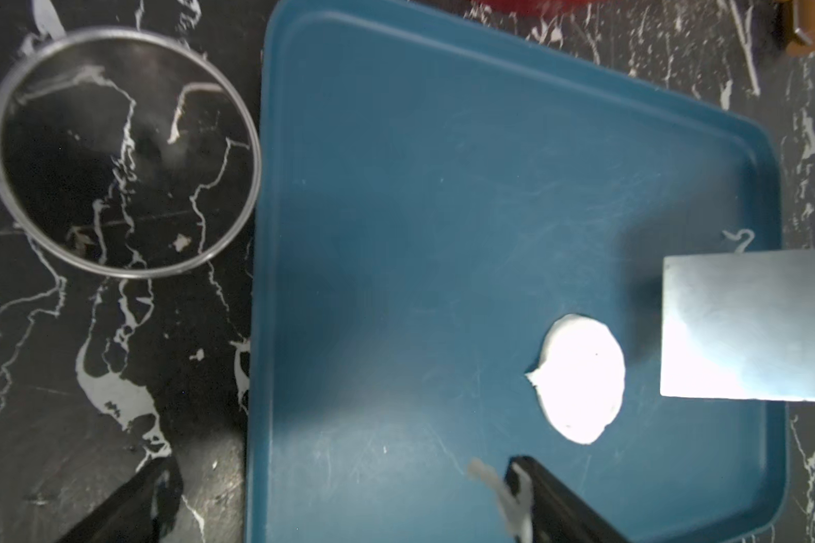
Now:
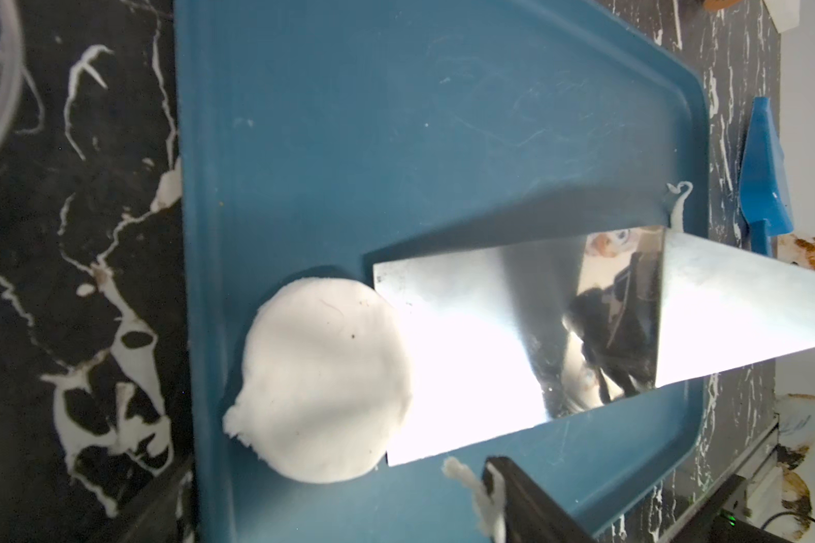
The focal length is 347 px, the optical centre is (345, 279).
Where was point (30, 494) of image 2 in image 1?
[220, 411]
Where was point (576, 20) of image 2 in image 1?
[624, 89]
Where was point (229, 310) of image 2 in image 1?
[337, 310]
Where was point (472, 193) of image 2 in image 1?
[520, 234]
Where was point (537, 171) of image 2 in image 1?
[584, 217]
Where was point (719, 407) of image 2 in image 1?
out of view
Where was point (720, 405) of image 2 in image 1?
out of view
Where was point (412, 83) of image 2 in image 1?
[471, 154]
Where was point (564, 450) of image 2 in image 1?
[617, 472]
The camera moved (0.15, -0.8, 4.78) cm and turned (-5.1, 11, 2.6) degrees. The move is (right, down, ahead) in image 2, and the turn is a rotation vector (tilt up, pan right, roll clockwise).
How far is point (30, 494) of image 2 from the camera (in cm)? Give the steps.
Same point in image 1: (220, 411)
Lens distortion: small, but non-square pixels can throw off triangulation
Estimated depth ≈ 8.2 cm
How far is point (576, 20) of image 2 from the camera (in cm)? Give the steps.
Same point in image 1: (624, 89)
Lens distortion: small, but non-square pixels can throw off triangulation
Estimated depth ≈ 18.1 cm
